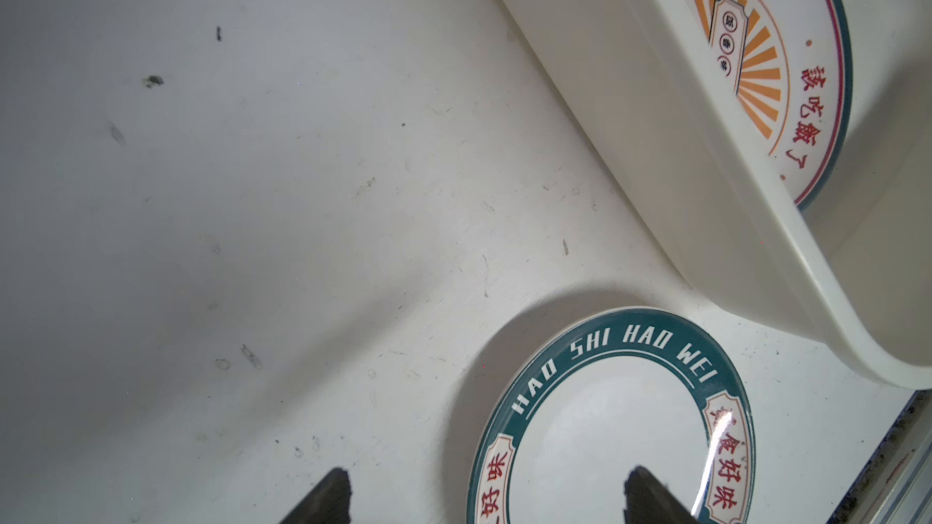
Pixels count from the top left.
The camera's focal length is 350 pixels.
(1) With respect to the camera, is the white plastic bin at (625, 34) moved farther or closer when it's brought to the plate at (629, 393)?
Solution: Farther
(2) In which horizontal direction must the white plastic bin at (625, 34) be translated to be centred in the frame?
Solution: Left
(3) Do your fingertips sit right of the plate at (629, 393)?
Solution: Nope
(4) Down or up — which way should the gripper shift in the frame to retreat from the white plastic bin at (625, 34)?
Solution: Down
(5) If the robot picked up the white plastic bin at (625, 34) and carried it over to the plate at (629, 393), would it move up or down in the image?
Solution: Down
